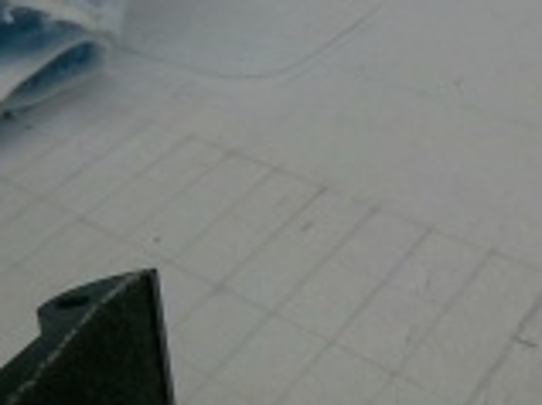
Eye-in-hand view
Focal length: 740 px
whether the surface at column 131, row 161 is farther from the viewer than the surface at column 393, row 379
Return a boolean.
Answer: true
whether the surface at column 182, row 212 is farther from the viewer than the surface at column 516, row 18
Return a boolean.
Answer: false
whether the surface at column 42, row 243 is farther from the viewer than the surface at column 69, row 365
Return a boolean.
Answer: true
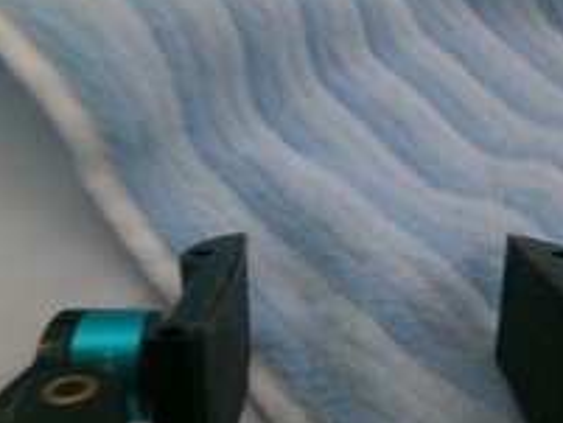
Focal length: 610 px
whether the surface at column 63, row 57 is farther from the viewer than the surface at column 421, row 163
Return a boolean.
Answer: false
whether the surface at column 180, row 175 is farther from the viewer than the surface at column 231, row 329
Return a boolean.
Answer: true
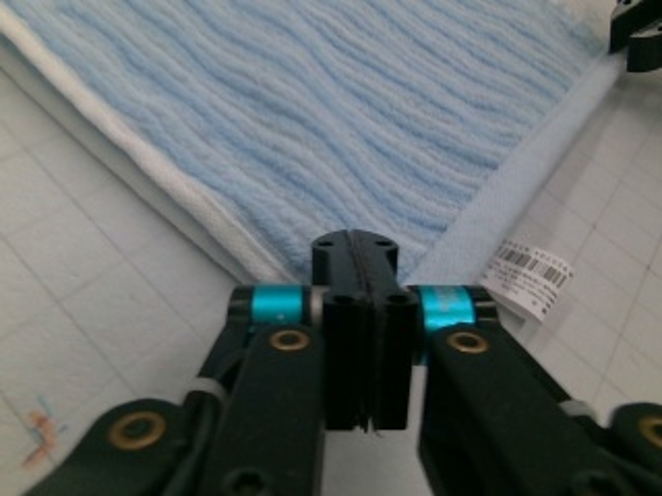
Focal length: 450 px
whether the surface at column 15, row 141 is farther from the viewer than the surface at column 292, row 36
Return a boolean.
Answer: false
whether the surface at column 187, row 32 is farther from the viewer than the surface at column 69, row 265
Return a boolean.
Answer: true
